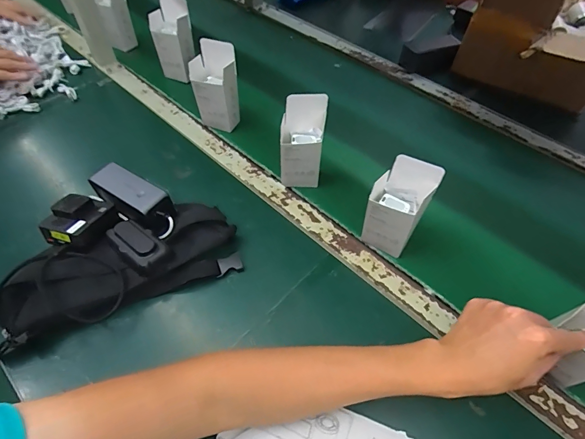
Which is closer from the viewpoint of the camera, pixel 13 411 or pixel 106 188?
pixel 13 411

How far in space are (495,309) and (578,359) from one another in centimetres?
14.5

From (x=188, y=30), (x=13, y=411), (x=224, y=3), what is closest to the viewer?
(x=13, y=411)

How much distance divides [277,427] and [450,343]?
7.98 inches

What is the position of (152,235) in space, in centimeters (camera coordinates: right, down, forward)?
(-19.1, 2.2, 49.4)

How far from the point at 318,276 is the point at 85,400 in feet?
1.007

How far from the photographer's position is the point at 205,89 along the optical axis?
0.637m

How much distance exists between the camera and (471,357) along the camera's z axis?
357mm

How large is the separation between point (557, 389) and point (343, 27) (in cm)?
102.7

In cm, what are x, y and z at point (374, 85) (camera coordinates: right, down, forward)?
(18.0, -29.6, 80.1)

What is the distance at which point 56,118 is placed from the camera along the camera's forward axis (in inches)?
27.39

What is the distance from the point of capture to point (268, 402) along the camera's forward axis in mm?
349

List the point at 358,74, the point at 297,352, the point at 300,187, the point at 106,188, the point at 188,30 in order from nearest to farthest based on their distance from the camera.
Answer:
the point at 297,352
the point at 106,188
the point at 300,187
the point at 188,30
the point at 358,74

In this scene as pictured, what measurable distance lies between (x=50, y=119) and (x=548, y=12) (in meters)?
0.936

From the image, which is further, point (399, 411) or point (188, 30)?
point (188, 30)

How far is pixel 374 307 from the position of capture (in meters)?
0.496

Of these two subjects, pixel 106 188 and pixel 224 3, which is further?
pixel 224 3

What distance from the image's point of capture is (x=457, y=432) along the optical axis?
1.328ft

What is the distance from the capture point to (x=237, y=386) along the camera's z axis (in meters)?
0.347

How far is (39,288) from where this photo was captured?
1.469ft

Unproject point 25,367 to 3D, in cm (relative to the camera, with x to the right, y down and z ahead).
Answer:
(-31.9, 17.8, 43.5)

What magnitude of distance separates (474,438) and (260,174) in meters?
0.464

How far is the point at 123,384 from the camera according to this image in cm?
32.0
